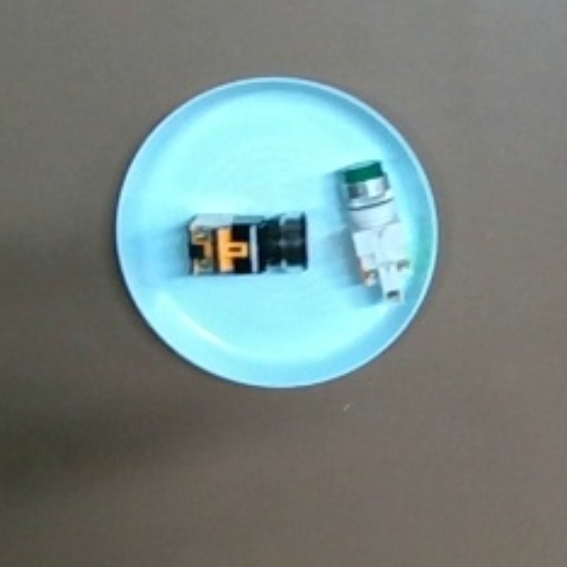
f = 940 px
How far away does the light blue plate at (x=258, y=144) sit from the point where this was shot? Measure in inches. 21.5 in from the camera.
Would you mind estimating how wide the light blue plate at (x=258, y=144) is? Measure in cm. About 18.7 cm across.
